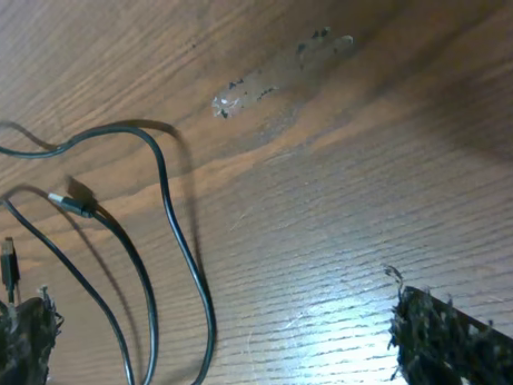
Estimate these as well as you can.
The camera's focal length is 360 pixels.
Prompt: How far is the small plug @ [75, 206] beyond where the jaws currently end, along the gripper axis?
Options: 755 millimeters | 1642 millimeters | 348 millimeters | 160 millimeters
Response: 160 millimeters

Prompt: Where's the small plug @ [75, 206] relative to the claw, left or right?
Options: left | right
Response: left

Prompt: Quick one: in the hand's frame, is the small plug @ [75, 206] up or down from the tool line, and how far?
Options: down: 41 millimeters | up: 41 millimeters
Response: down: 41 millimeters

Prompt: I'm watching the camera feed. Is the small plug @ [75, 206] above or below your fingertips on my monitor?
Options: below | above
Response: above

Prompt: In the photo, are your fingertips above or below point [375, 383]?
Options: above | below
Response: above

